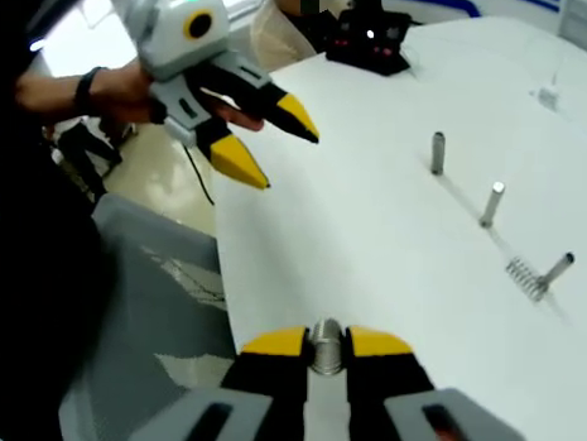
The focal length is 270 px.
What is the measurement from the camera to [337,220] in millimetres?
294

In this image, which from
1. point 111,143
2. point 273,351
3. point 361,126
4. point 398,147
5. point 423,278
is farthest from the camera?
point 111,143

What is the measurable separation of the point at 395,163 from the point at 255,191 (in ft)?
0.635

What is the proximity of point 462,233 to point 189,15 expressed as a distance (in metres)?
0.311

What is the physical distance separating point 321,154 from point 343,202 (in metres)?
0.098

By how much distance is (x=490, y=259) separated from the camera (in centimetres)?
20.2

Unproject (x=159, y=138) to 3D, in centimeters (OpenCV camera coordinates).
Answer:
(-158.7, -91.2, 270.6)

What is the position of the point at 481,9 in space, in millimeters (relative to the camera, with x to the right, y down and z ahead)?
(1654, -1938, 1365)

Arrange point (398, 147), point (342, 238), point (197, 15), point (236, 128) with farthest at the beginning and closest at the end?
point (236, 128) > point (398, 147) > point (342, 238) > point (197, 15)

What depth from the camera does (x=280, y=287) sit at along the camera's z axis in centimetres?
27.1

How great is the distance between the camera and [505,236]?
0.677ft

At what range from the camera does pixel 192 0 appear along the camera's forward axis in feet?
0.435

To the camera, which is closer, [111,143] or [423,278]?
[423,278]

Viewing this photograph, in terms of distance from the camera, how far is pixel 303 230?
0.992ft

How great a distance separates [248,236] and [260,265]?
48 mm

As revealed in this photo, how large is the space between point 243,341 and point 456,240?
0.239 metres

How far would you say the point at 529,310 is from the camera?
159mm

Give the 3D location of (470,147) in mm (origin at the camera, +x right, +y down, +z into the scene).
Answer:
(232, -96, 284)

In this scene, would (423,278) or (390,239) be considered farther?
(390,239)

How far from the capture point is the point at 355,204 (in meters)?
0.299

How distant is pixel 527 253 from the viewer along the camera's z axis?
18.6cm

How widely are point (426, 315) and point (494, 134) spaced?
27.4cm

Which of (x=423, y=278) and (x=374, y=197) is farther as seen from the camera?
(x=374, y=197)
